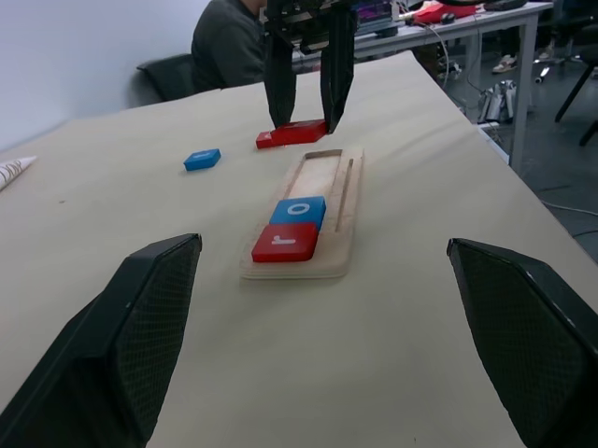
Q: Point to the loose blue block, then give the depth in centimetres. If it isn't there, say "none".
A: (x=201, y=159), 37.1 cm
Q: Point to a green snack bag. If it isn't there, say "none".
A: none
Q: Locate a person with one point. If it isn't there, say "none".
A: (x=230, y=42)
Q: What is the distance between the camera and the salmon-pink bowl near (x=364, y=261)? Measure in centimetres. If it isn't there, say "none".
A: none
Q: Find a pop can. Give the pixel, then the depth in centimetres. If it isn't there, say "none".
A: none
